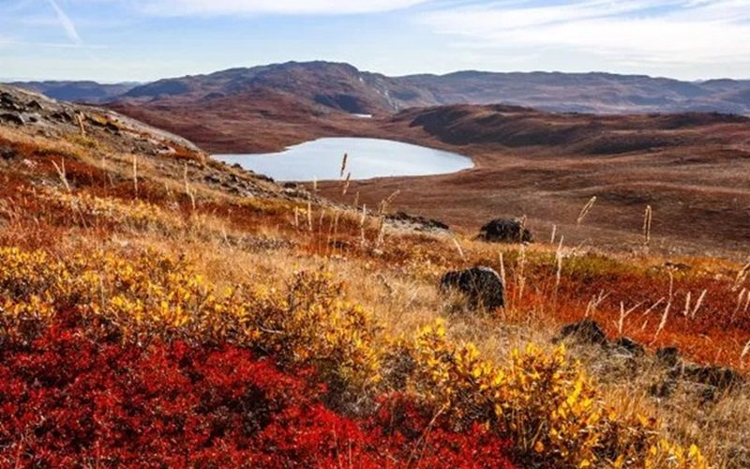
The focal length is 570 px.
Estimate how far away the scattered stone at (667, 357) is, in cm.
768.4
